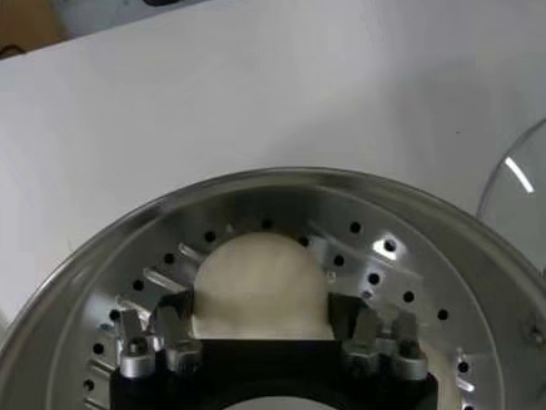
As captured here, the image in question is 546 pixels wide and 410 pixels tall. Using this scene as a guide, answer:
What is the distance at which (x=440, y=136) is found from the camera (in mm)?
419

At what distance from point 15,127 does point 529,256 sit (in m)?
0.517

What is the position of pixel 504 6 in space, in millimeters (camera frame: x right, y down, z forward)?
(229, -197, 425)

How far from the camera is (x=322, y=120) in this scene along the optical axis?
405 millimetres

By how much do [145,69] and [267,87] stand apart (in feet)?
0.388

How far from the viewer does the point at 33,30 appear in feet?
3.654

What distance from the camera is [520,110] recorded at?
1.404 ft

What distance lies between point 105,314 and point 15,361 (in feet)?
0.232

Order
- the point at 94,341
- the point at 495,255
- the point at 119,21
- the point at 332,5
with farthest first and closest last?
the point at 119,21, the point at 332,5, the point at 94,341, the point at 495,255

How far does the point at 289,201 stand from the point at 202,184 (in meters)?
0.084

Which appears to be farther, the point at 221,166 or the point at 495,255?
the point at 221,166

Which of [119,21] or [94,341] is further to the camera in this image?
[119,21]

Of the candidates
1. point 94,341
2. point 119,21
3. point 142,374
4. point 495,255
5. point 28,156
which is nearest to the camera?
point 142,374

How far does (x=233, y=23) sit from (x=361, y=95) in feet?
0.470

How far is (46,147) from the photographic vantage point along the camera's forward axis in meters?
0.374

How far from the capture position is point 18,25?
111.0 centimetres

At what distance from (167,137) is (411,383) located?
0.311 metres

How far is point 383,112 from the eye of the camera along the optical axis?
41.2 cm

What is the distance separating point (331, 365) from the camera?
5.99 inches

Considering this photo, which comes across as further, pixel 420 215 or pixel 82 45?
pixel 82 45

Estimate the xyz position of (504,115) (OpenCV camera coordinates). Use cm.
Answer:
(22.9, -8.9, 42.6)

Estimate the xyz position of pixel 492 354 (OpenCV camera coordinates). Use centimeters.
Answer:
(13.3, 9.1, 26.0)

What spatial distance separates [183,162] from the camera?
39.0 centimetres
